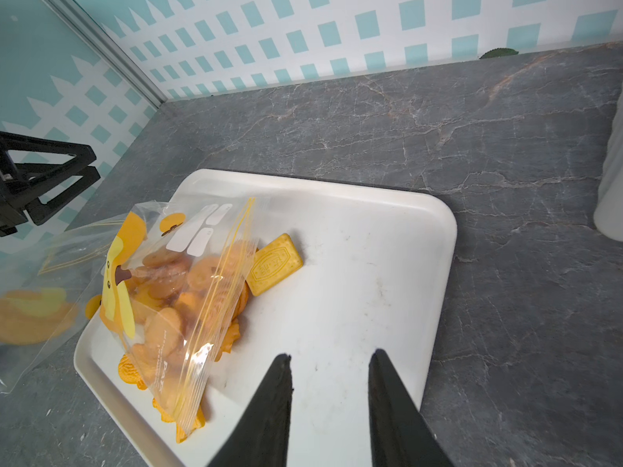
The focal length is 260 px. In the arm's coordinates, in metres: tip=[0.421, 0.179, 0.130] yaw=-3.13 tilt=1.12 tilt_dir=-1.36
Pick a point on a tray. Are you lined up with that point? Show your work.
Tray: pixel (363, 249)
Going straight down, the gripper lands at: (390, 399)
Gap right in the picture ≈ -0.009 m
Gap up in the picture ≈ 0.110 m
Picture right, in the arm's axes = (cos(yaw), sin(yaw)) = (cos(-3.13), sin(-3.13)) = (-1.000, -0.012)
Picture up, in the arm's axes = (-sin(yaw), cos(yaw)) = (0.012, -1.000)
Move = gap right × picture right + gap up × picture up = -0.009 × (-1.000, -0.012) + 0.110 × (0.012, -1.000) = (0.010, -0.110) m
New position = tip + move = (0.421, 0.179) + (0.010, -0.110) = (0.431, 0.069) m
Length of the move = √(0.010² + (-0.110)²) = 0.110 m
Lined up (within 0.02 m)? 0.110 ≥ 0.02, so no
